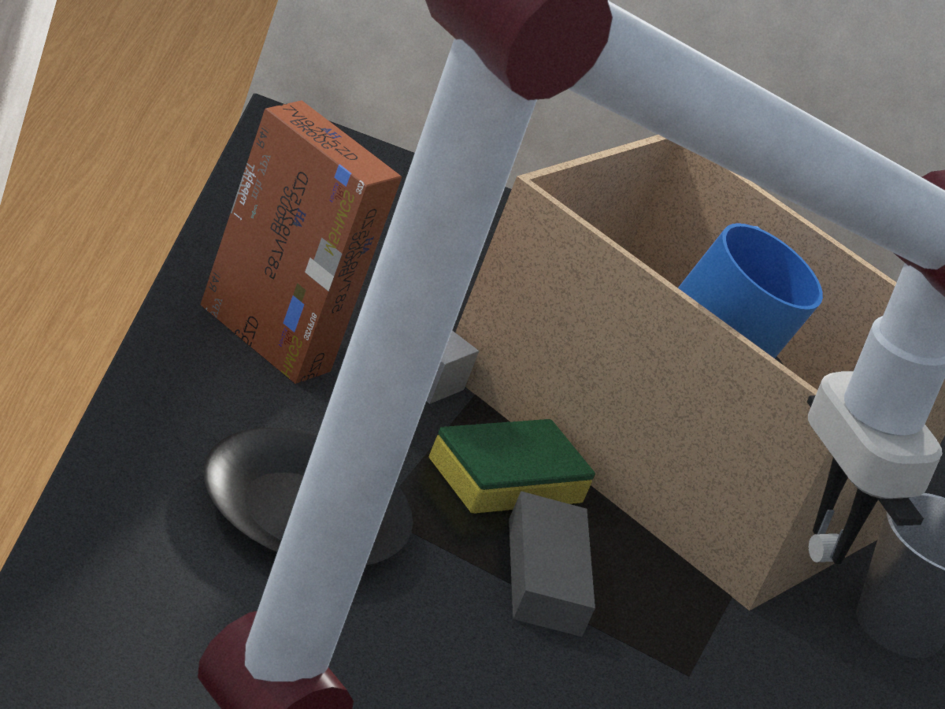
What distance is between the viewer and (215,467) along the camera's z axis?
5.678 feet

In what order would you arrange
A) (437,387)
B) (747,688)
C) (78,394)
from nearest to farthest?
(747,688)
(437,387)
(78,394)

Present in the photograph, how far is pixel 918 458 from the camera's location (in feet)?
5.286

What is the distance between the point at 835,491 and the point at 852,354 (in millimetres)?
286

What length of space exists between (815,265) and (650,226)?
5.85 inches

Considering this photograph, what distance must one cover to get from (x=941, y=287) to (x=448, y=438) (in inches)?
16.21

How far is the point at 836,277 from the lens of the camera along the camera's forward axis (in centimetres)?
194.8

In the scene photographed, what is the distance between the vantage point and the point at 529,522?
5.840ft

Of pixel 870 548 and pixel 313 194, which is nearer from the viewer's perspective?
pixel 313 194

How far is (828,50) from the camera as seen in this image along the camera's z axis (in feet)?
7.198

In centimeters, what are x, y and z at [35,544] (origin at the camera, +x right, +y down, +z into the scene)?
(-26.9, 11.7, 163.1)

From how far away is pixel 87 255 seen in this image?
335.4 cm

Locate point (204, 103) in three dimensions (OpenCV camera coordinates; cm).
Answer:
(-38.4, -35.9, 378.5)

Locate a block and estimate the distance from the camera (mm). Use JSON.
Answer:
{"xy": [550, 564], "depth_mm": 1748}

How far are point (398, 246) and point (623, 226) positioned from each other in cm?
79.4

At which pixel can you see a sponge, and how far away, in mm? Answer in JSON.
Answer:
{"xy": [510, 464], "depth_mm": 1825}

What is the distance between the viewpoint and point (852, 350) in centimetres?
195.4

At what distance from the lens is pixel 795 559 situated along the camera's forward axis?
1837mm

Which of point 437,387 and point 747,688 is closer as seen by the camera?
point 747,688
